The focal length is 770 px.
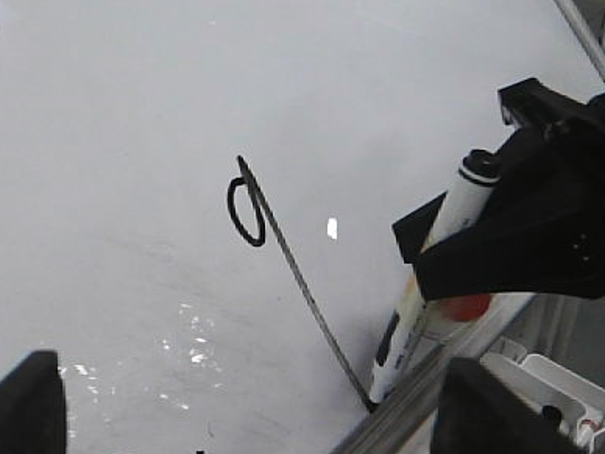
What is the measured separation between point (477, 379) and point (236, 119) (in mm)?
275

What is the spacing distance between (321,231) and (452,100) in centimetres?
15.6

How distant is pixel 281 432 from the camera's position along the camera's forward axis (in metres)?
0.33

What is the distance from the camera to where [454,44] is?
1.651 ft

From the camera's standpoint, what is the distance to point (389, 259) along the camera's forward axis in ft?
1.33

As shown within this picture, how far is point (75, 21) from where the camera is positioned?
1.057 ft

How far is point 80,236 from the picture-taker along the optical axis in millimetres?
298

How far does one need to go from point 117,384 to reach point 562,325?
0.56 meters

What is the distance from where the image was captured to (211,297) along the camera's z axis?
0.33 m

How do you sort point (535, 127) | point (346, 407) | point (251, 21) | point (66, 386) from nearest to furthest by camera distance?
point (66, 386) → point (535, 127) → point (346, 407) → point (251, 21)

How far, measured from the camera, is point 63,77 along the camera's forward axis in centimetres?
31.2

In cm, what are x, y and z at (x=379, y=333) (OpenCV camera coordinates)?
(3.8, 5.2, 38.7)

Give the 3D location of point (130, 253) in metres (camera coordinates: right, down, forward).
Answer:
(-0.070, 0.011, 0.310)

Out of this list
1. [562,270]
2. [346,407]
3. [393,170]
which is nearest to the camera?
[562,270]

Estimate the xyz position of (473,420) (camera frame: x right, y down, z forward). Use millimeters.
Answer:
(21, 24, 101)

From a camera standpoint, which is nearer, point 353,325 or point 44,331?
point 44,331

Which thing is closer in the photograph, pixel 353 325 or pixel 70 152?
pixel 70 152

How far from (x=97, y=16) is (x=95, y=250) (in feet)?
0.35

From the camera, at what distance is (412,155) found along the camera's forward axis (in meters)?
0.44

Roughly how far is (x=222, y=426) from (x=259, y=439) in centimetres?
1.9

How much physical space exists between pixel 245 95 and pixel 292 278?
0.303 ft

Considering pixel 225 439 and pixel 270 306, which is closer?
pixel 225 439

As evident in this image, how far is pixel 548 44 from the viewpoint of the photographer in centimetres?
57.6
